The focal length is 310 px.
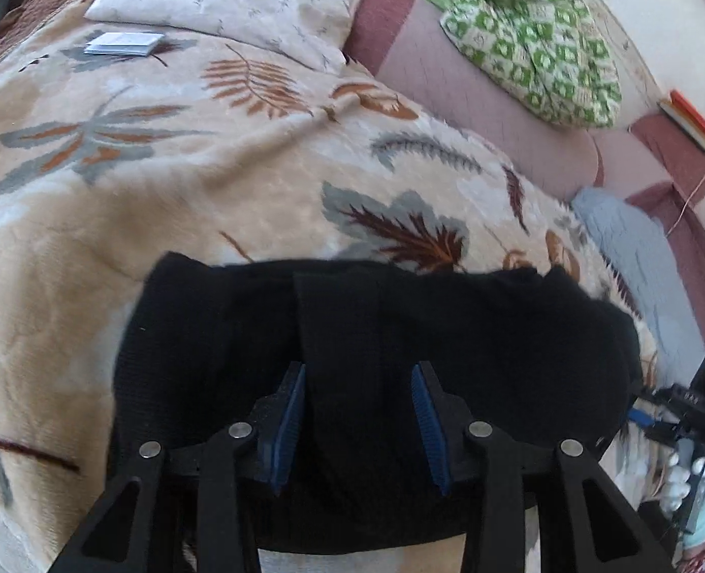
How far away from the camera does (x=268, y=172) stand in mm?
193

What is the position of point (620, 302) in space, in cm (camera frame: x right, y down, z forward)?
(50.9, 3.0, 43.1)

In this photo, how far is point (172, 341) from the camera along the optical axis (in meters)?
0.096

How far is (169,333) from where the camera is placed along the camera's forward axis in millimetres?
96

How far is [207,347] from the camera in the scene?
0.335 ft

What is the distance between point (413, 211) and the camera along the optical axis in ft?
0.850

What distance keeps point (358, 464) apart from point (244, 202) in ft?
0.489

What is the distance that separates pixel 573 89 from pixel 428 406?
1.950ft

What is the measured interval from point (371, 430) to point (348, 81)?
433 millimetres

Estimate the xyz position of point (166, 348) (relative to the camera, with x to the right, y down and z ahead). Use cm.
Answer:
(-6.5, 2.1, 9.3)

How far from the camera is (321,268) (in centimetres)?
15.5

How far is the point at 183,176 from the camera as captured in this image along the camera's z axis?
0.446 feet

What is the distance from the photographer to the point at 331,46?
0.338m

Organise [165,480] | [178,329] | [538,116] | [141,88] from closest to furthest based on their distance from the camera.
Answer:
[165,480] < [178,329] < [141,88] < [538,116]

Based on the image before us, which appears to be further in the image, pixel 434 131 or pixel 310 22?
pixel 434 131

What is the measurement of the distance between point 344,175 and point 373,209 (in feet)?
0.123

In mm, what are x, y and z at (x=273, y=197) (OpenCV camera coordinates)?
(-50, -56, 186)

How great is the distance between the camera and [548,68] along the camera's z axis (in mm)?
368

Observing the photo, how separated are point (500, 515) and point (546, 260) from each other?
410 mm

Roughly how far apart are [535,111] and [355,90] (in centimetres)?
38.9

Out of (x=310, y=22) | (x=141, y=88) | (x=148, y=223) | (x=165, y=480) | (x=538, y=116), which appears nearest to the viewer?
(x=165, y=480)

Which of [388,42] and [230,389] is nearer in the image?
[230,389]

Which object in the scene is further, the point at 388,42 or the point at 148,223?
the point at 388,42
